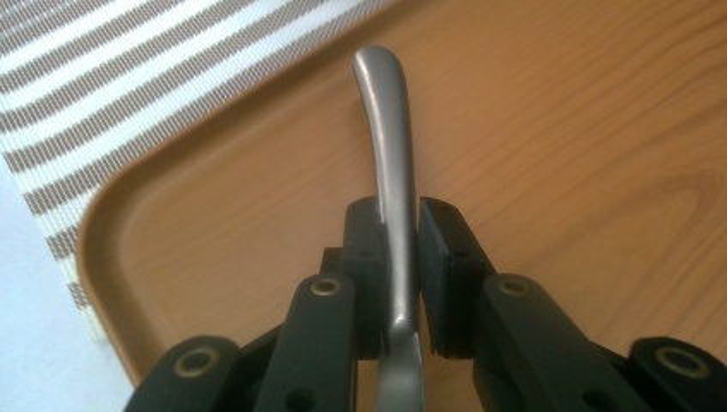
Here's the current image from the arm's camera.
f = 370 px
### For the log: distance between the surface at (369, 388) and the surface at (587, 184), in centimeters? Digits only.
11.6

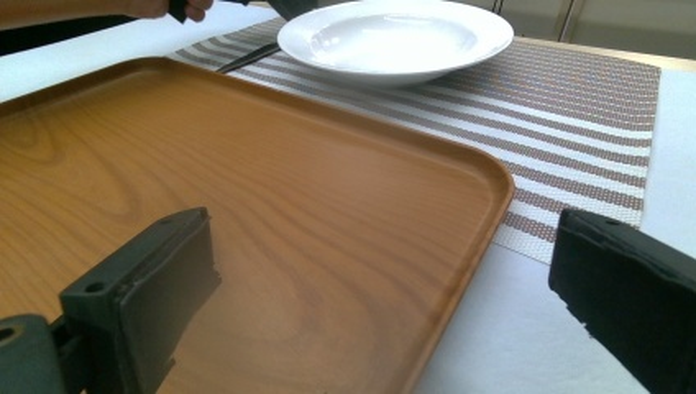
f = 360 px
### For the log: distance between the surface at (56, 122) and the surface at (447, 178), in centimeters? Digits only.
30.6

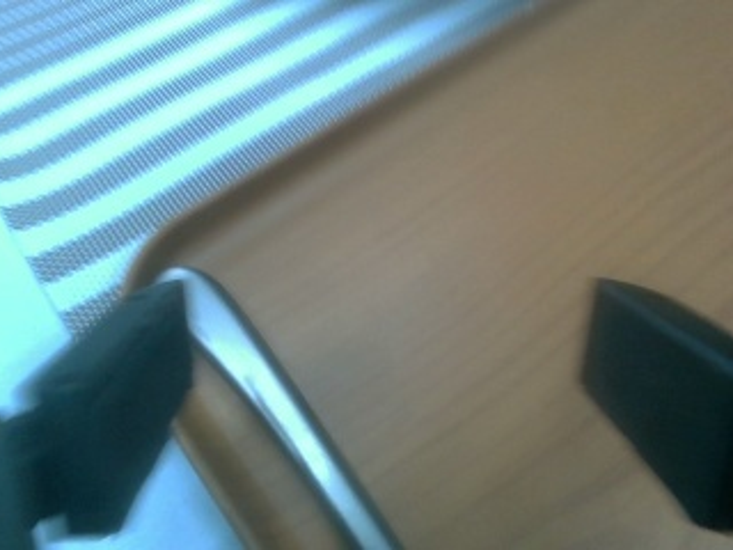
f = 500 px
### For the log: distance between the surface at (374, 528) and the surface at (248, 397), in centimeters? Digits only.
4.7

